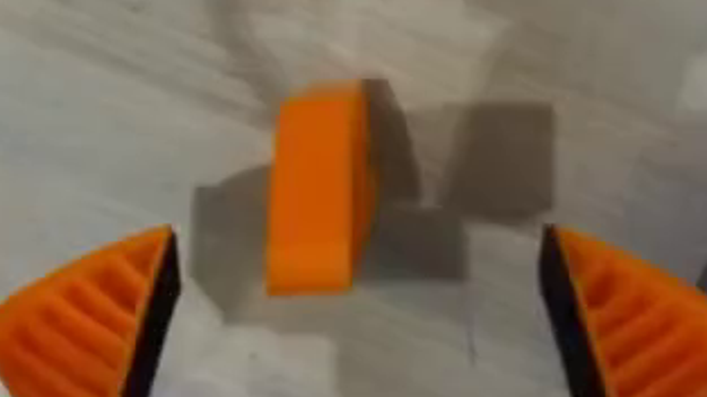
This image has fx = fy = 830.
> Estimate the extra distance from the camera to pixel (193, 122) compared with pixel (328, 172). [meters] Format: JSON
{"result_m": 0.070}
> What's the distance to pixel (199, 303) from the camera position (meters)? Format: JSON
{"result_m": 0.287}
> depth from camera for pixel (518, 237)
[meters] Format: JSON
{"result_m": 0.273}
> How far away from the viewer does pixel (290, 168) sit (meters)? Format: JSON
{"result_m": 0.206}
> In this image, is pixel (30, 231) over 0.2 m away from the camera? Format: JSON
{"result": true}
